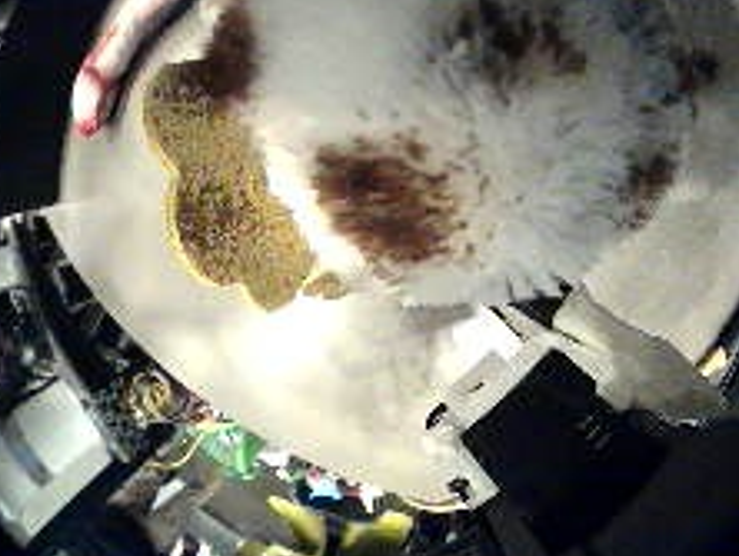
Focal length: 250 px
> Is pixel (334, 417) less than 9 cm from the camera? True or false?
False.
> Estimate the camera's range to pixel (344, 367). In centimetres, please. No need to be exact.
13 cm.
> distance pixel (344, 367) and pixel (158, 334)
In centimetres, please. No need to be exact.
16 cm.
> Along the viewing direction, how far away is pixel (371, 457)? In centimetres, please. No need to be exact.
15 cm.
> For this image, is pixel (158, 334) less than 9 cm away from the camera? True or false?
False.
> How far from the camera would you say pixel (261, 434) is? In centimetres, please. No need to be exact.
17 cm.
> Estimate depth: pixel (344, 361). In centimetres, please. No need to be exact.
12 cm.
